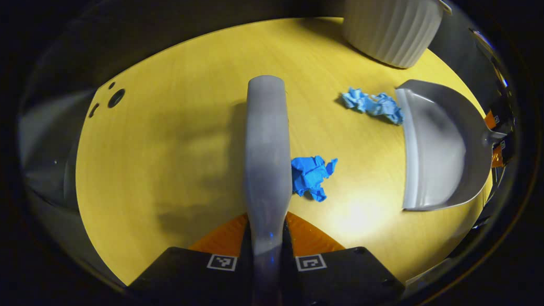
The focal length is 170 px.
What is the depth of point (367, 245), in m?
0.112
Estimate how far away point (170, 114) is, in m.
0.202
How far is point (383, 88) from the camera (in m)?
0.201
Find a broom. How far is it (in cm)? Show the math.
Location: (267, 151)
Edges: (245, 199), (290, 199)
Apparent size = 290 - 245 = 45 px
Physical size: about 3.1 cm
Depth = focal length * physical size / apparent size = 170 * 3.1 / 45 = 11.7 cm
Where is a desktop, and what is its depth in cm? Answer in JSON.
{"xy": [169, 156], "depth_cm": 17.3}
